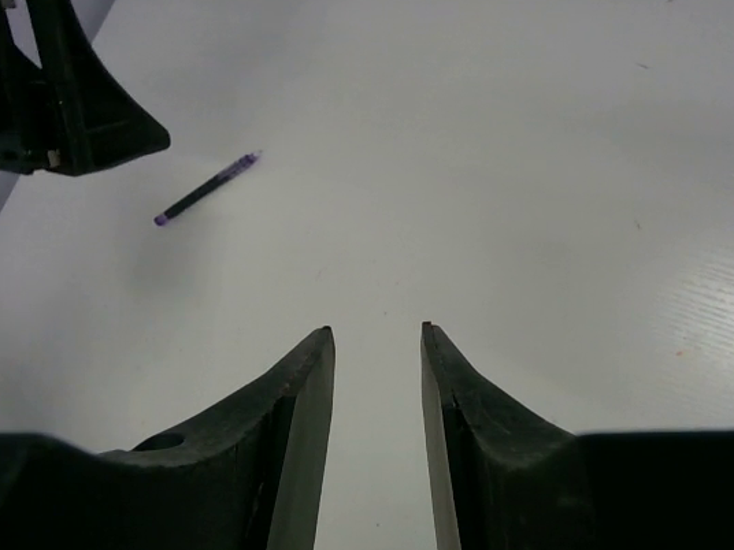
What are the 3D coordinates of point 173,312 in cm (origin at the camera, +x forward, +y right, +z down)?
(45.8, -16.1, 3.1)

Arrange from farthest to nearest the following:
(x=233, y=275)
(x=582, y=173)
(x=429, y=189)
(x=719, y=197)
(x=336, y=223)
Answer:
(x=233, y=275) > (x=336, y=223) > (x=429, y=189) > (x=582, y=173) > (x=719, y=197)

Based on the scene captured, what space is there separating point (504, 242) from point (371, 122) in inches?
6.02

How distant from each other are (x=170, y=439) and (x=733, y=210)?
302mm

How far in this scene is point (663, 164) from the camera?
0.981 feet

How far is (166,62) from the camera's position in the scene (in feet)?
1.91

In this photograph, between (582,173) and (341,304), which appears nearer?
(582,173)

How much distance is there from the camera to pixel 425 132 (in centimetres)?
38.9

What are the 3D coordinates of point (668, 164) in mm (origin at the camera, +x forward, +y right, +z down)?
(298, 172, -63)

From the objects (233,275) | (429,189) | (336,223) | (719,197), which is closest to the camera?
(719,197)

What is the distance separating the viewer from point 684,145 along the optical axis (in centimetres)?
29.7

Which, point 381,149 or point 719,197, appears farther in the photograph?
point 381,149

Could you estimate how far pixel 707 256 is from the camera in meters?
0.27

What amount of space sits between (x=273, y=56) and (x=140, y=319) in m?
0.26

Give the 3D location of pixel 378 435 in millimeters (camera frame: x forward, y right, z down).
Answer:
(335, 7, 99)

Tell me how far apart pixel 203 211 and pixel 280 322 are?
144 mm

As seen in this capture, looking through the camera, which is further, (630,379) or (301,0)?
(301,0)

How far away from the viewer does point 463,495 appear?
0.201ft

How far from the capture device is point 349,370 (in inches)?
14.13

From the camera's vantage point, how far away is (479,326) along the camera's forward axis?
324mm

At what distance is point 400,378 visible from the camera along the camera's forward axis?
1.113 feet

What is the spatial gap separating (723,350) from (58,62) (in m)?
0.37
